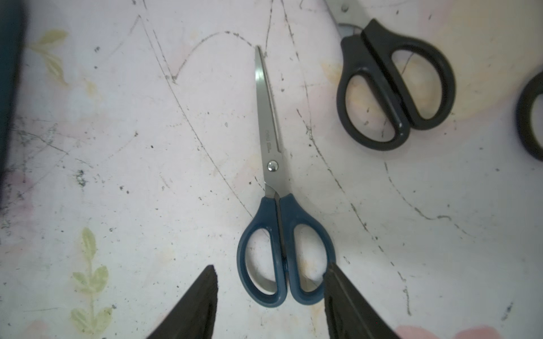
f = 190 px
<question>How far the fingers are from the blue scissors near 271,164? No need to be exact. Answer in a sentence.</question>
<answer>The distance separating the blue scissors near 271,164 from the fingertips is 6 cm.</answer>
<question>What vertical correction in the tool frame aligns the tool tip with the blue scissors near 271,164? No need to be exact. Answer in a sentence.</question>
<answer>The gripper's vertical error to the blue scissors near 271,164, expressed in its own frame, is 3 cm up.</answer>
